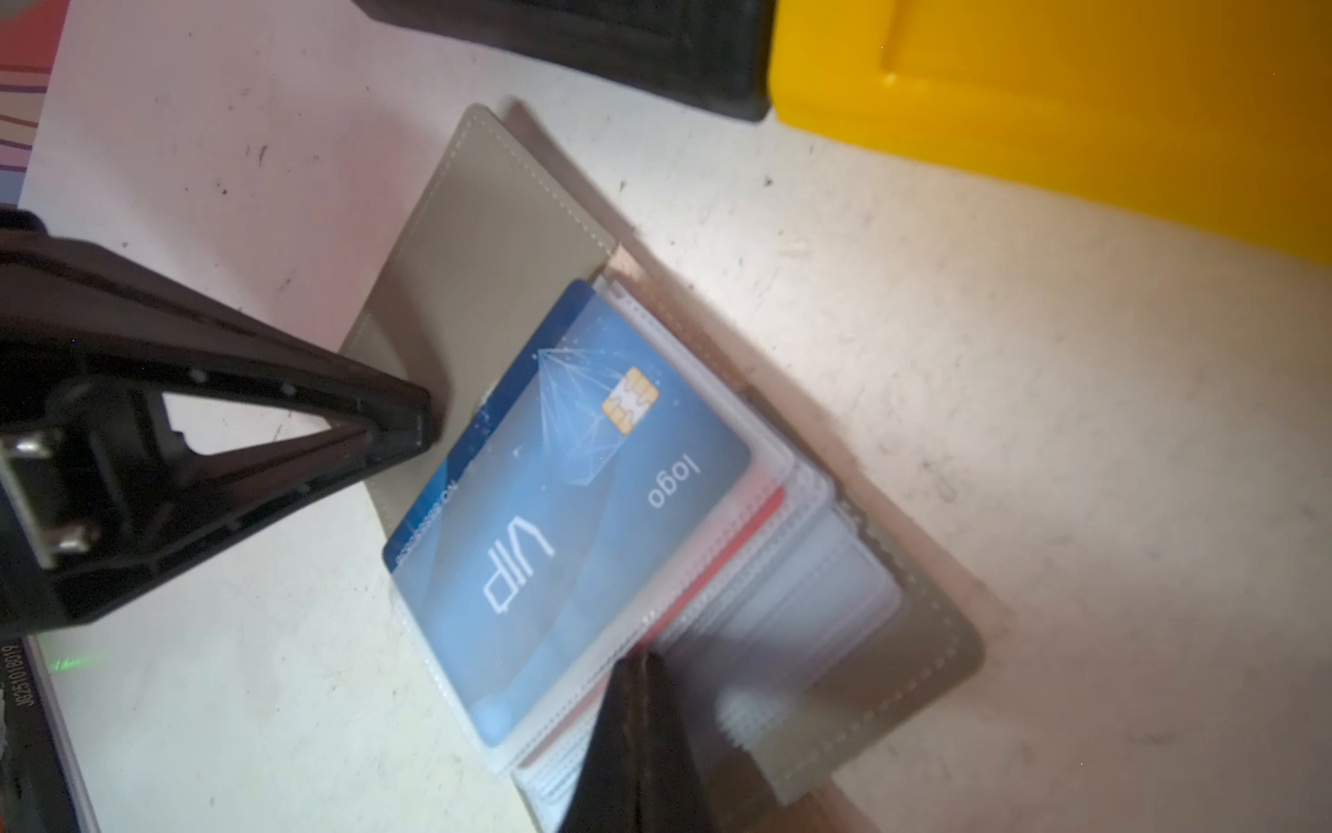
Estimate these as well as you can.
Operator: Estimate the camera-relative 3D coordinates of the blue credit card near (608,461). Units: millimetres. Axes: x forward, y left, z up.
Robot: (93, 7, -8)
